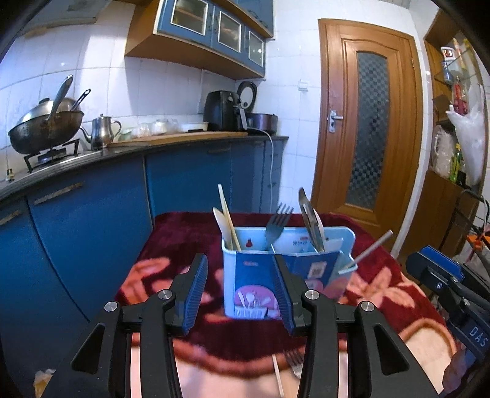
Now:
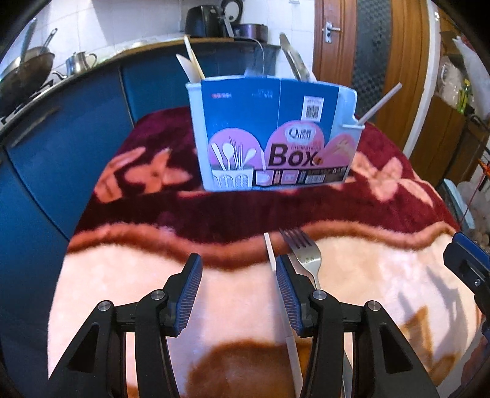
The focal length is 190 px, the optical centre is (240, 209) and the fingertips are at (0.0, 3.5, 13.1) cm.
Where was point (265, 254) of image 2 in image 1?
[272, 369]
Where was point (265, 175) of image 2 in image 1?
[275, 311]
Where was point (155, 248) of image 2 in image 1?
[190, 360]
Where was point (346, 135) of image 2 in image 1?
[341, 279]
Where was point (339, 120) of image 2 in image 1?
[337, 268]
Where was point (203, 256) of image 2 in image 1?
[228, 369]
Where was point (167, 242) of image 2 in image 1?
[200, 357]
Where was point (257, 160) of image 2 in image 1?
[271, 304]
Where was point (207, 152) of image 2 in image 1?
[232, 295]
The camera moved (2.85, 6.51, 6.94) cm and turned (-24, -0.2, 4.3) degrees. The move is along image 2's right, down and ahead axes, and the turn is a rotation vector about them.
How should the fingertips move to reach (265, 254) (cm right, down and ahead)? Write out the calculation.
Match in image 1: (272, 369)
Lens distortion: too large to triangulate
Depth by eye ≈ 15.2 cm
Right of the camera = (x - centre x) × depth / focal length = (265 - 240) × 15.2 / 190 = 2.0 cm
Down from the camera = (y - centre y) × depth / focal length = (254 - 209) × 15.2 / 190 = 3.6 cm
From the fingertips = (right, down, depth) - fingertips = (2.0, 3.6, 15.2) - (0.0, 3.5, 13.1) = (2.0, 0.1, 2.1) cm
Is that point where the fingertips would close? no
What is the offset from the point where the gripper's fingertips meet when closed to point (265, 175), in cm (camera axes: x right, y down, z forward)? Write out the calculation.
Match in image 1: (275, 311)
Lens distortion: too large to triangulate
Depth by eye ≈ 19.2 cm
Right of the camera = (x - centre x) × depth / focal length = (265 - 240) × 19.2 / 190 = 2.5 cm
Down from the camera = (y - centre y) × depth / focal length = (175 - 209) × 19.2 / 190 = -3.4 cm
From the fingertips = (right, down, depth) - fingertips = (2.5, -3.4, 19.2) - (0.0, 3.5, 13.1) = (2.5, -6.9, 6.1) cm
Is that point where the fingertips would close? no
